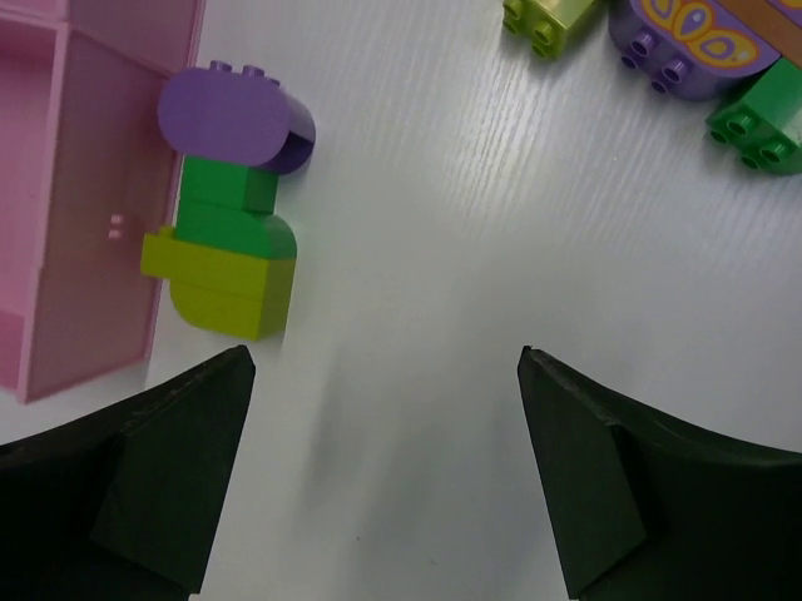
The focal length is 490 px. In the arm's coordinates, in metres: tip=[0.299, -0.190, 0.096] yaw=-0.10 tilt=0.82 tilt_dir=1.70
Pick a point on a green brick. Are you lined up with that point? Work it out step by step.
Green brick: pixel (263, 237)
Where the gripper would land, going straight down: (436, 324)
Gap right in the picture ~ -0.071 m
Gap up in the picture ~ 0.042 m
Picture right, in the arm's axes = (cos(yaw), sin(yaw)) = (cos(-0.10), sin(-0.10)) = (0.995, -0.100)
Picture up, in the arm's axes = (-sin(yaw), cos(yaw)) = (0.100, 0.995)
Move = gap right * picture right + gap up * picture up = -0.071 * (0.995, -0.100) + 0.042 * (0.100, 0.995) = (-0.066, 0.049) m
Goal = tip + move = (0.299, -0.190) + (-0.066, 0.049) = (0.233, -0.141) m
Length of the move = sqrt((-0.066)**2 + 0.049**2) = 0.082 m
Lined up (within 0.02 m)? 0.082 >= 0.02, so no
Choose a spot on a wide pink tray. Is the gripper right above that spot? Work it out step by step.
Wide pink tray: pixel (88, 163)
Where the gripper would land, going straight down: (436, 324)
Gap right in the picture ~ -0.136 m
Gap up in the picture ~ 0.073 m
Picture right, in the arm's axes = (cos(yaw), sin(yaw)) = (cos(-0.10), sin(-0.10)) = (0.995, -0.100)
Picture up, in the arm's axes = (-sin(yaw), cos(yaw)) = (0.100, 0.995)
Move = gap right * picture right + gap up * picture up = -0.136 * (0.995, -0.100) + 0.073 * (0.100, 0.995) = (-0.128, 0.086) m
Goal = tip + move = (0.299, -0.190) + (-0.128, 0.086) = (0.171, -0.104) m
Length of the move = sqrt((-0.128)**2 + 0.086**2) = 0.154 m
Lined up (within 0.02 m)? 0.154 >= 0.02, so no
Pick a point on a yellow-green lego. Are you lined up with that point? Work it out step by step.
Yellow-green lego: pixel (549, 24)
Where the gripper would land, going straight down: (436, 324)
Gap right in the picture ~ 0.050 m
Gap up in the picture ~ 0.121 m
Picture right, in the arm's axes = (cos(yaw), sin(yaw)) = (cos(-0.10), sin(-0.10)) = (0.995, -0.100)
Picture up, in the arm's axes = (-sin(yaw), cos(yaw)) = (0.100, 0.995)
Move = gap right * picture right + gap up * picture up = 0.050 * (0.995, -0.100) + 0.121 * (0.100, 0.995) = (0.062, 0.115) m
Goal = tip + move = (0.299, -0.190) + (0.062, 0.115) = (0.361, -0.075) m
Length of the move = sqrt(0.062**2 + 0.115**2) = 0.131 m
Lined up (within 0.02 m)? 0.131 >= 0.02, so no
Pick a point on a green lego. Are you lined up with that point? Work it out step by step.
Green lego: pixel (223, 184)
Where the gripper would land, going straight down: (436, 324)
Gap right in the picture ~ -0.087 m
Gap up in the picture ~ 0.066 m
Picture right, in the arm's axes = (cos(yaw), sin(yaw)) = (cos(-0.10), sin(-0.10)) = (0.995, -0.100)
Picture up, in the arm's axes = (-sin(yaw), cos(yaw)) = (0.100, 0.995)
Move = gap right * picture right + gap up * picture up = -0.087 * (0.995, -0.100) + 0.066 * (0.100, 0.995) = (-0.080, 0.074) m
Goal = tip + move = (0.299, -0.190) + (-0.080, 0.074) = (0.219, -0.116) m
Length of the move = sqrt((-0.080)**2 + 0.074**2) = 0.109 m
Lined up (within 0.02 m)? 0.109 >= 0.02, so no
